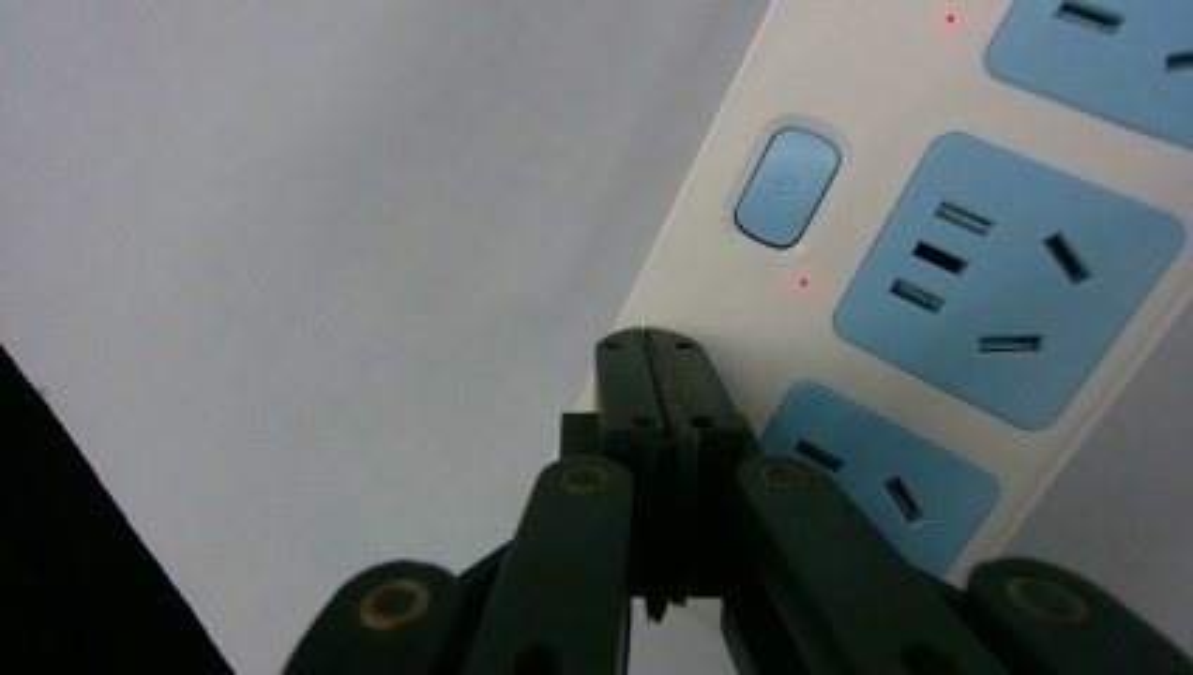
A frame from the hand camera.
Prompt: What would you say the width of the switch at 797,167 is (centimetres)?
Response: 1.1 cm.

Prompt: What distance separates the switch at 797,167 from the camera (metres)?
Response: 0.097 m.

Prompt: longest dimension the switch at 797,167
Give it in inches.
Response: 0.7 in.

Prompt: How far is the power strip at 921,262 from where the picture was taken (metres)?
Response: 0.092 m.

